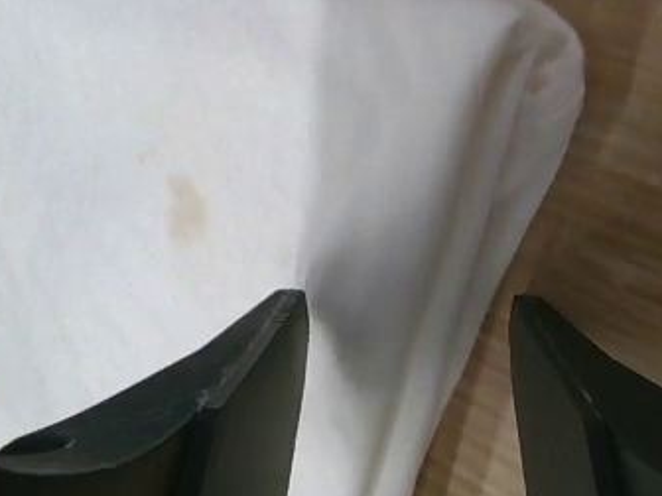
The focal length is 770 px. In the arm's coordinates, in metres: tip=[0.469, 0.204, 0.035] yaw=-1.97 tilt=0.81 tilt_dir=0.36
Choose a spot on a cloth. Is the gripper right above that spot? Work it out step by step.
Cloth: at (168, 73)
Going straight down, the gripper lands at: (404, 308)
Gap right in the image ~ -0.068 m
Gap up in the image ~ 0.040 m
Image right, in the arm's axes = (cos(yaw), sin(yaw)) = (cos(-1.97), sin(-1.97)) = (-0.389, -0.921)
Image up, in the arm's axes = (-sin(yaw), cos(yaw)) = (0.921, -0.389)
Move = gap right * image right + gap up * image up = -0.068 * (-0.389, -0.921) + 0.040 * (0.921, -0.389) = (0.063, 0.047) m
Goal = tip + move = (0.469, 0.204) + (0.063, 0.047) = (0.532, 0.251) m
Distance to move = sqrt(0.063**2 + 0.047**2) = 0.079 m
Lined up (within 0.02 m)? 0.079 >= 0.02, so no
